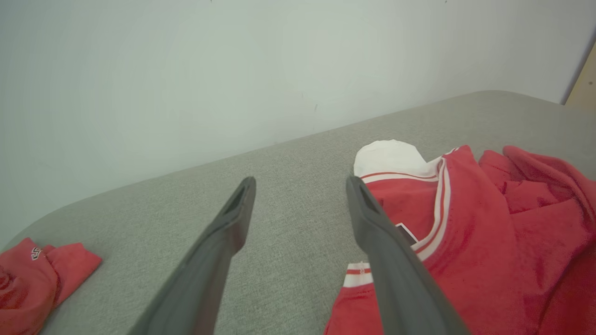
**quick check: the point at (151, 188) or the point at (470, 236) closer to cam?
A. the point at (470, 236)
B. the point at (151, 188)**
A. the point at (470, 236)

**What's the straight distance from the point at (90, 277) over to the point at (121, 214)?
A. 63 mm
B. 254 mm
C. 160 mm
D. 100 mm**
D. 100 mm

**Which is nearer in depth, the point at (144, 141) or the point at (90, 277)?
A. the point at (90, 277)
B. the point at (144, 141)**
A. the point at (90, 277)

**Now find how far the point at (144, 141) is from the point at (151, 188).
A. 184 mm
B. 98 mm**
A. 184 mm

